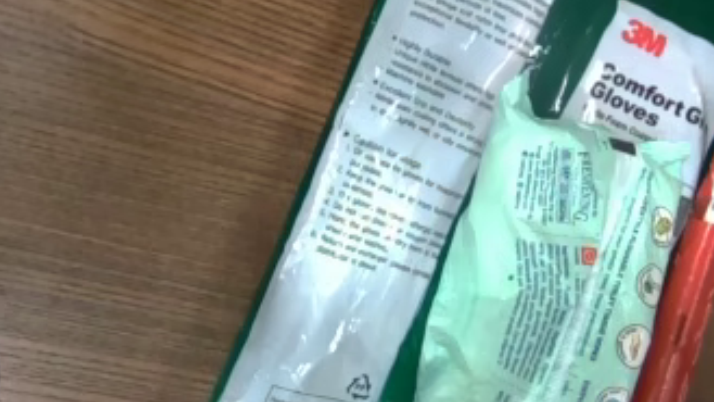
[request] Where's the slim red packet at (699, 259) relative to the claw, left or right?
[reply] right
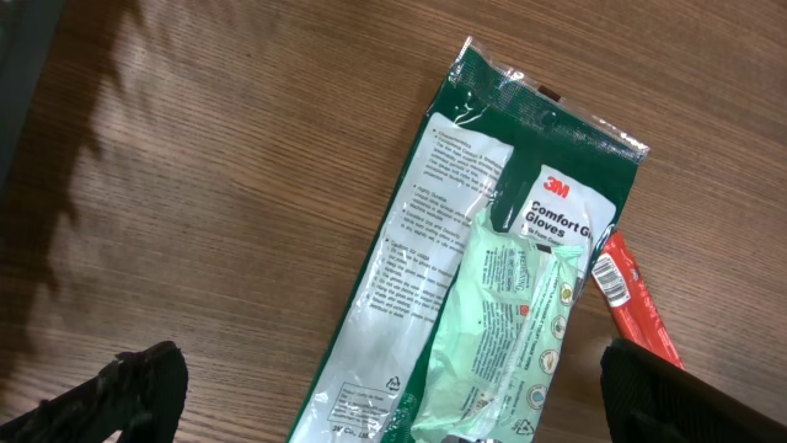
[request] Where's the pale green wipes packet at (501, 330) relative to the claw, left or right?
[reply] right
